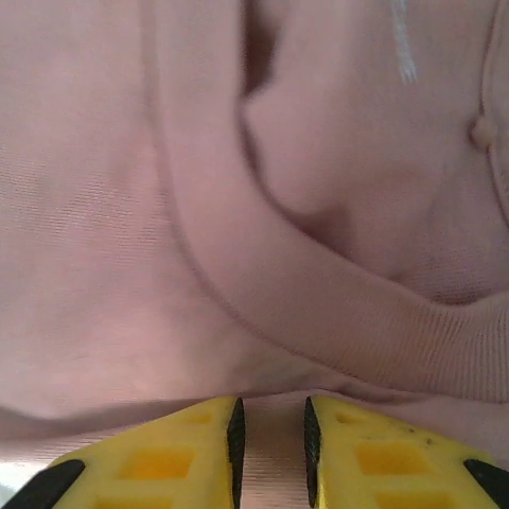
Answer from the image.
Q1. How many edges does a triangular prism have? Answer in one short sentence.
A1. A triangular prism has nine edges.

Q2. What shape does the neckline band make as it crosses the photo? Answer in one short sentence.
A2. The band makes a smooth curve, like part of a rounded loop.

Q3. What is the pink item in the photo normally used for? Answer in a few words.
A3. Wearing as clothing

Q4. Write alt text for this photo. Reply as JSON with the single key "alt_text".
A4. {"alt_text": "Close-up of a pink garment's neckline with two yellow gripper fingers at the bottom edge"}

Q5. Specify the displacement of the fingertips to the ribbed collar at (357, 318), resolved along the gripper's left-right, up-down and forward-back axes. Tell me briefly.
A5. Should be 20 mm to the right, 16 mm up and 16 mm forward.

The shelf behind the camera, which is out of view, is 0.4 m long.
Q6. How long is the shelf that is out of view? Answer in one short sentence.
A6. The shelf is 0.4 m long.

